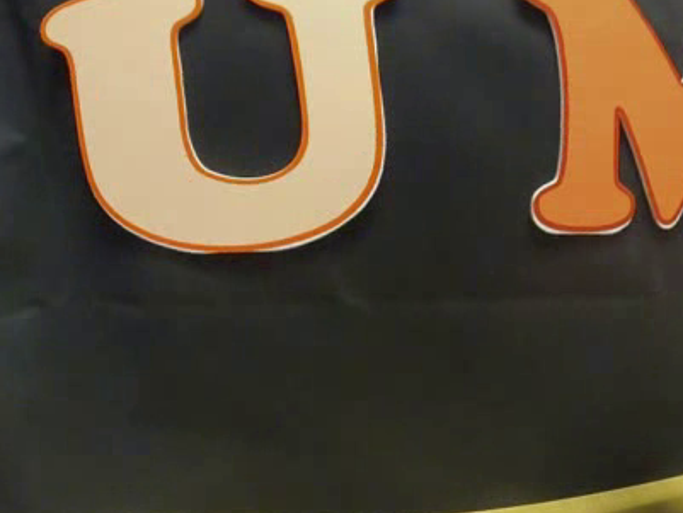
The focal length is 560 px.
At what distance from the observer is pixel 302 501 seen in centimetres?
58.4

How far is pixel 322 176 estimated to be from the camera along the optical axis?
18.72 inches

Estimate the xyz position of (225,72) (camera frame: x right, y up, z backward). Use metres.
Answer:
(-0.091, 0.186, -0.449)

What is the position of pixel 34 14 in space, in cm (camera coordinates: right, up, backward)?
(-26.8, 28.1, -41.9)

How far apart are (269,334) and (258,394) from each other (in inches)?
3.06

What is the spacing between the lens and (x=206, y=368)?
1.710 feet

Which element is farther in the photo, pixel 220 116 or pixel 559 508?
pixel 559 508

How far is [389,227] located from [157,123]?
0.230 metres

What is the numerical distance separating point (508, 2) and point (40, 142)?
0.468m

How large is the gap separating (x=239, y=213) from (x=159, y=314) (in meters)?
0.139

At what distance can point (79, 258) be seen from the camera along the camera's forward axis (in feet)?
1.585

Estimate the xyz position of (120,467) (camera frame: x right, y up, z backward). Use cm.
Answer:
(-24.9, -27.5, -54.3)

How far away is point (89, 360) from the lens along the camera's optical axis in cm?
50.6

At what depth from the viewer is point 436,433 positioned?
22.31 inches

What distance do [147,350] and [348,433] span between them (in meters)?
0.238

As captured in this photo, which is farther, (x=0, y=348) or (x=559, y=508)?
(x=559, y=508)

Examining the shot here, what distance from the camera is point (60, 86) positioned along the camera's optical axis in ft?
1.456

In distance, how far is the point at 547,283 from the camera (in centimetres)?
52.5

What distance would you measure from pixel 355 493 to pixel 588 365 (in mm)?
318

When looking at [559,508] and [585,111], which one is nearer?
[585,111]

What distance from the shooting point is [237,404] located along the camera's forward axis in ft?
1.761
